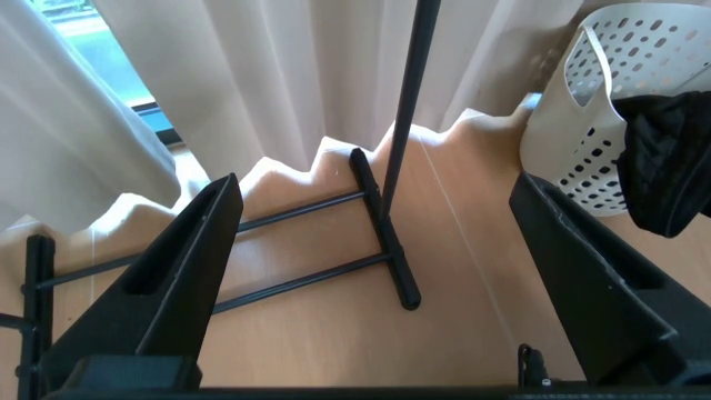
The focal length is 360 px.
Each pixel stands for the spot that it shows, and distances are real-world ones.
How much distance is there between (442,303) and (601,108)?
46.7 cm

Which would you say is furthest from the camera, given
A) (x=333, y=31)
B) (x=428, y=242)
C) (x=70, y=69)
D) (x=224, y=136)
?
(x=428, y=242)

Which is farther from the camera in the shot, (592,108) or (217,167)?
(217,167)

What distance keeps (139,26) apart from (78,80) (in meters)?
0.143

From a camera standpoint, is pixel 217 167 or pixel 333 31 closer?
pixel 333 31

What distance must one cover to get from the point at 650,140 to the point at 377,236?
0.522m

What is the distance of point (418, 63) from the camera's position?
0.407 meters

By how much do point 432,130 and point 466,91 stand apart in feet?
0.447

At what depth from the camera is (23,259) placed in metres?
0.812

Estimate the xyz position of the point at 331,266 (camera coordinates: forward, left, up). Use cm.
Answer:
(80.6, 4.4, -14.6)

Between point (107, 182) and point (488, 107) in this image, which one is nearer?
point (107, 182)

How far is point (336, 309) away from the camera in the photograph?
765 mm

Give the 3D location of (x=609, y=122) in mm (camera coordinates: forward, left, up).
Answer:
(601, -430, 129)

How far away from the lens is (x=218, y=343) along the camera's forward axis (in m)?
0.732

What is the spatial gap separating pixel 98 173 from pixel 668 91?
50.69 inches

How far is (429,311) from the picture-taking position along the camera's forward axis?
30.07 inches

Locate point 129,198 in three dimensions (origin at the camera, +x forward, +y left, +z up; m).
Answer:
(0.872, 0.533, 0.004)

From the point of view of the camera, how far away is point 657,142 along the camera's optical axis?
55.2cm

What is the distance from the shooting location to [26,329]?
710 mm

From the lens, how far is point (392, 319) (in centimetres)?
75.6

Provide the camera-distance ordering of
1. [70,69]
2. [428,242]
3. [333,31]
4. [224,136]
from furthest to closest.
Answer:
[428,242]
[224,136]
[333,31]
[70,69]

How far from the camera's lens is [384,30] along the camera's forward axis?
59.5 cm

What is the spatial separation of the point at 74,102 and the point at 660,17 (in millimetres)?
1117
